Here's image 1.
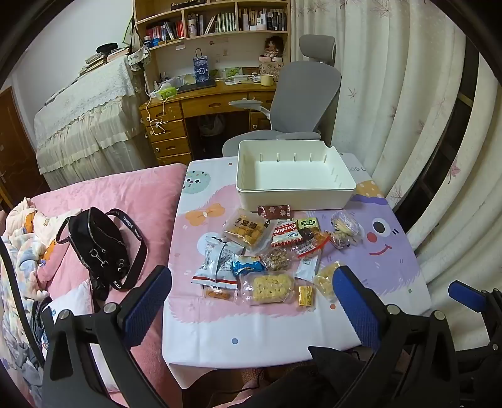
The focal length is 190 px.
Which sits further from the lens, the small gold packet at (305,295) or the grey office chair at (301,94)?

The grey office chair

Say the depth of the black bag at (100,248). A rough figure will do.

0.46 m

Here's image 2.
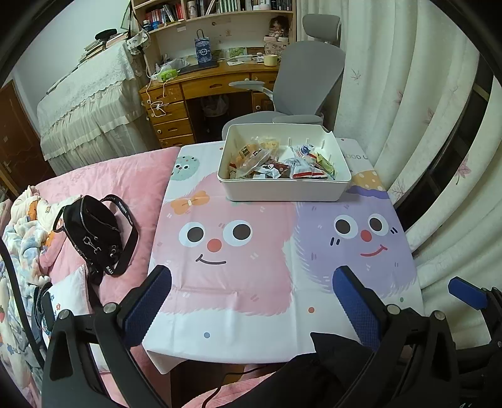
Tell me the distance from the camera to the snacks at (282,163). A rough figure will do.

0.46 m

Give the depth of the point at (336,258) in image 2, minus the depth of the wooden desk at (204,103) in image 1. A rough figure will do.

-0.81 m

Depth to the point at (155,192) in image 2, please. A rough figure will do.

0.71 m

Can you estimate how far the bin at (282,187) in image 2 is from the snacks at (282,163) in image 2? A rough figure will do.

0.07 m

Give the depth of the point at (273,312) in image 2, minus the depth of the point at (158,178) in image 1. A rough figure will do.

-0.48 m

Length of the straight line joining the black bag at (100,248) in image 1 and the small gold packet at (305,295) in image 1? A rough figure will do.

0.59 m

